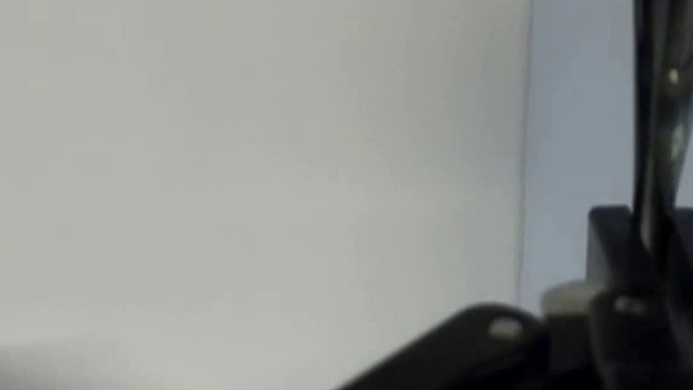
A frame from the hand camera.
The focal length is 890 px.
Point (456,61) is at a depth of 30 cm.
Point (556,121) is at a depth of 34 cm.
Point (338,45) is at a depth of 28 cm.
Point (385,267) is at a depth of 31 cm.
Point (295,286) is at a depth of 29 cm.
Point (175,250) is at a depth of 27 cm.
